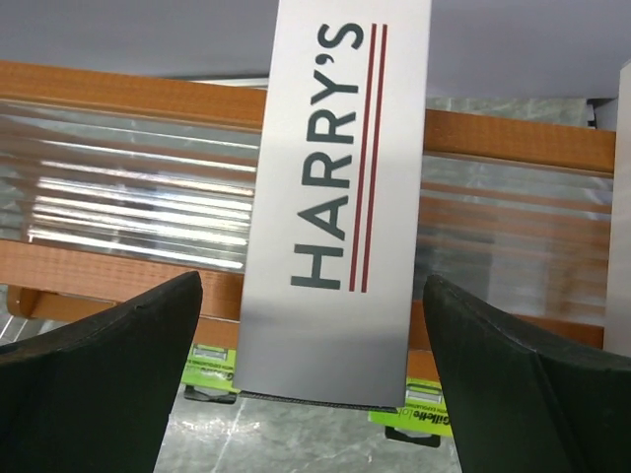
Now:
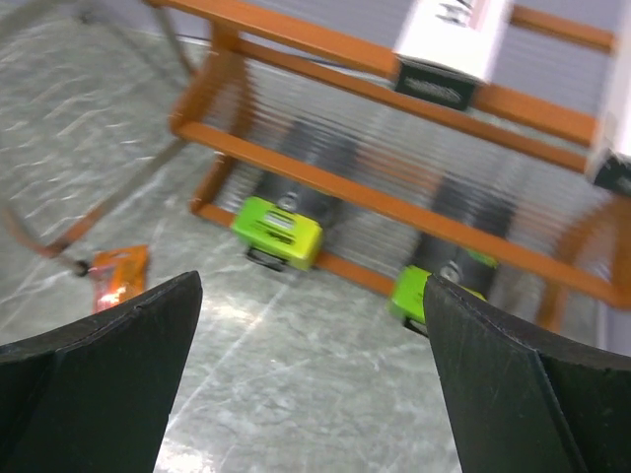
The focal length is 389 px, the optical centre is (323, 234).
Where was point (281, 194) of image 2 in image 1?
hidden
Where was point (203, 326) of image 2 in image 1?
[171, 462]
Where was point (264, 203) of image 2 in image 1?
hidden
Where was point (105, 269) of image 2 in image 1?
hidden
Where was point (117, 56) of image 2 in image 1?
out of view
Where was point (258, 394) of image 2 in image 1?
out of view
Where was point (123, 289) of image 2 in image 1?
hidden
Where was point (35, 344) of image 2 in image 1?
on the gripper
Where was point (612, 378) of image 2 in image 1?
on the gripper
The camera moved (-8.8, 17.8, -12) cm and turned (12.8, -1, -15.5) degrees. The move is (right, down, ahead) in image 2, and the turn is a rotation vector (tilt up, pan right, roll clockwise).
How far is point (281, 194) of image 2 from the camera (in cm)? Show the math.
Match in image 1: hidden, so can't triangulate
Depth ≈ 47.8 cm
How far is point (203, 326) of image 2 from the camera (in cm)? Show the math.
Match in image 1: (171, 462)
Lens distortion: small
Corrected for the turn = (171, 462) rotated by (-12.8, 1, 15.5) degrees = (78, 534)
Shift in y = 534 - 326 = 208 px
Pixels from centre = 534 - 234 = 300 px
Depth = (focal length · move down - pixels from centre · move ahead) / shift = (389 · 17.8 - 300 · (-12)) / 208 = (6924.2 - (-3600)) / 208 = 10524.2 / 208 = 50.6 cm
